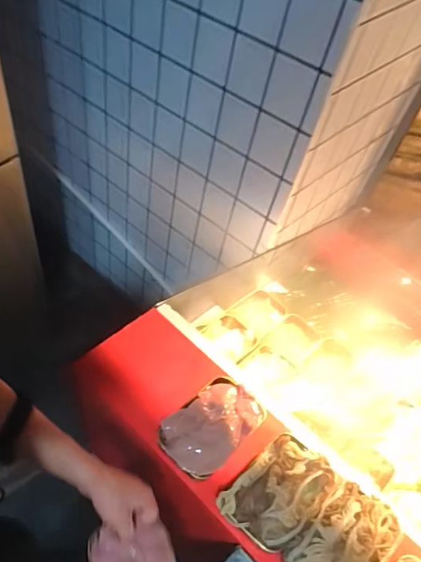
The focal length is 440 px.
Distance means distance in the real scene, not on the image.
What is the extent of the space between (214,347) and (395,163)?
40.23 inches

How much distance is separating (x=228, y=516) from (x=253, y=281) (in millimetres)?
704

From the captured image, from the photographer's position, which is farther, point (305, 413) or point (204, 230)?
point (204, 230)

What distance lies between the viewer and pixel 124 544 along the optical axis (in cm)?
50.8

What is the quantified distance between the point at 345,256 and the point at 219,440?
1.054 meters

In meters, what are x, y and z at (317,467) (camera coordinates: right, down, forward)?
(0.163, 0.290, 0.661)

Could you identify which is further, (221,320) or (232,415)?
(221,320)

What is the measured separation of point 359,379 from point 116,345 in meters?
0.637

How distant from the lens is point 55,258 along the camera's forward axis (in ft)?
6.665

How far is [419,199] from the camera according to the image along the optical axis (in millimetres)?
1751

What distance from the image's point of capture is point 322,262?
1.576m

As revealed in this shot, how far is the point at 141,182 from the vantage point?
1.407 m

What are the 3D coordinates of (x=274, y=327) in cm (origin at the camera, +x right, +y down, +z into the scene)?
(16.4, 14.1, 122.6)

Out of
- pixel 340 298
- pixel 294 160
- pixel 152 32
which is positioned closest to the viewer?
pixel 294 160

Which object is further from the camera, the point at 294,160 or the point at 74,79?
the point at 74,79

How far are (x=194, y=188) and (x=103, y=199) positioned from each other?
1.496ft

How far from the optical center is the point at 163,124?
4.033ft

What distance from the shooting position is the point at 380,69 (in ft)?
3.396

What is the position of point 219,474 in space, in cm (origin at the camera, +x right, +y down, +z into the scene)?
(1.5, 30.4, 64.5)

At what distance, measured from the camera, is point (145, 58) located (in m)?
1.175

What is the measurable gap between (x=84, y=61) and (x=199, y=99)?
0.455m

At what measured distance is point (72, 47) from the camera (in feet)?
4.469

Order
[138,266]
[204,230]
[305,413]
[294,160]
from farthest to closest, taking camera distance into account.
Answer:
[138,266] > [204,230] > [294,160] > [305,413]
